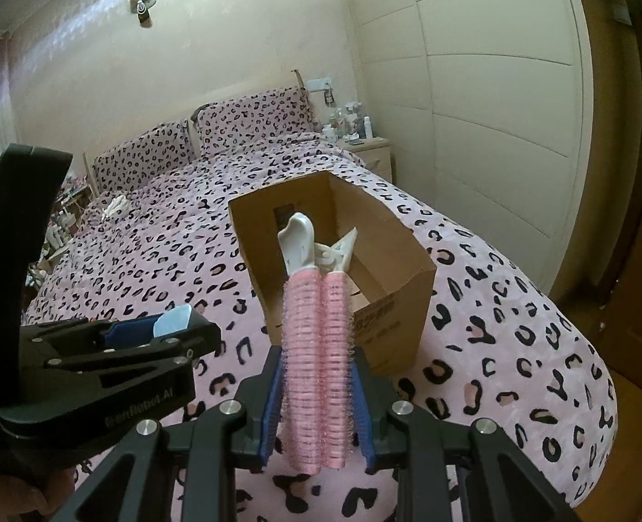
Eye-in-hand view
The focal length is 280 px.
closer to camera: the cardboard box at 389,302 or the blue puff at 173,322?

the blue puff

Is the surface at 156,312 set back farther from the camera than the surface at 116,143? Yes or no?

No.

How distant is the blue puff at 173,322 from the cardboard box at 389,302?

0.156m

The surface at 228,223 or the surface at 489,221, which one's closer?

I'd say the surface at 228,223.

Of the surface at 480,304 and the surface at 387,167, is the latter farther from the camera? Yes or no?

Yes.

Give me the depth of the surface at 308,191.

It's roughly 0.378m from the lens.

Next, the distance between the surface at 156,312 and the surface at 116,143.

Somewhere around 1.717m.

